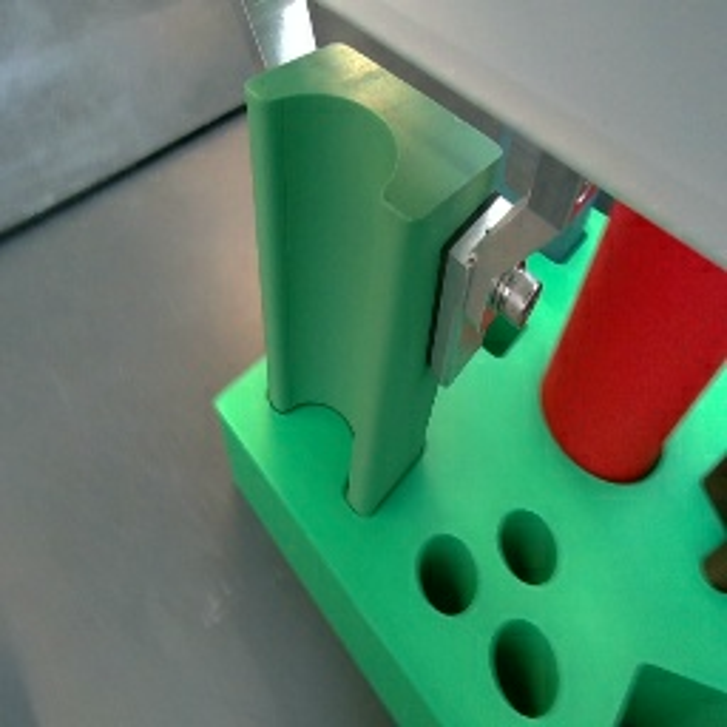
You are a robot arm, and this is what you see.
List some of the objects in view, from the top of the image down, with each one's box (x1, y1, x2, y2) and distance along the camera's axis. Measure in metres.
1. red cylinder: [542, 204, 727, 483], 0.137 m
2. green board with holes: [216, 213, 727, 727], 0.152 m

